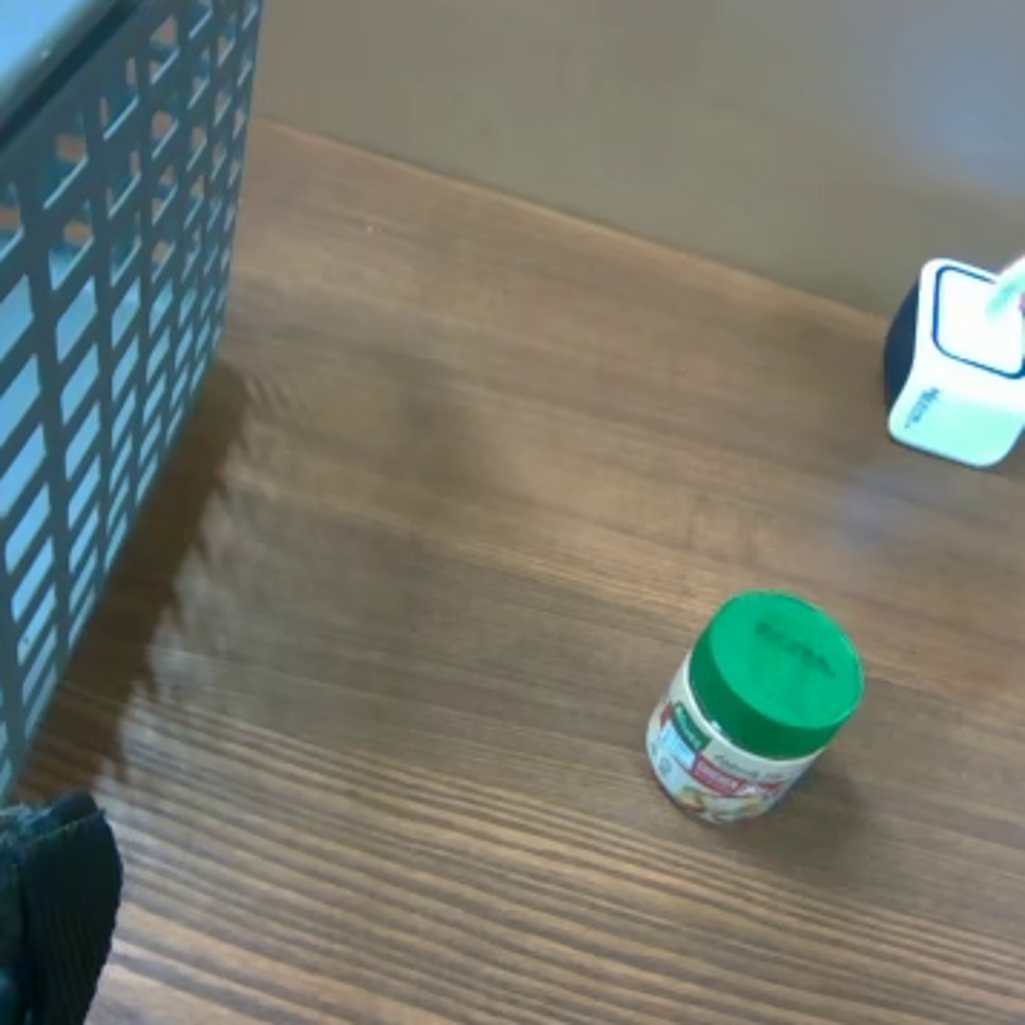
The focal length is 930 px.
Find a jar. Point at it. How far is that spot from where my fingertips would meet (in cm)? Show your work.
Where the fingertips would meet: at (586, 839), depth ~ 9.5 cm
Jar: at (762, 696), depth ~ 35.5 cm
Ahead = object depth - fingertip depth = 35.5 - 9.5 = 26.0 cm
Right of the fingertips ~ 6.4 cm
Down from the fingertips ~ 3.7 cm
Total distance = sqrt(ahead**2 + right**2 + down**2) = sqrt(26.0**2 + 6.4**2 + 3.7**2) = 27.0 cm
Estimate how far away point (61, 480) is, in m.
0.281
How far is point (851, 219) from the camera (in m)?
0.720
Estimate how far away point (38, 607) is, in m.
0.294
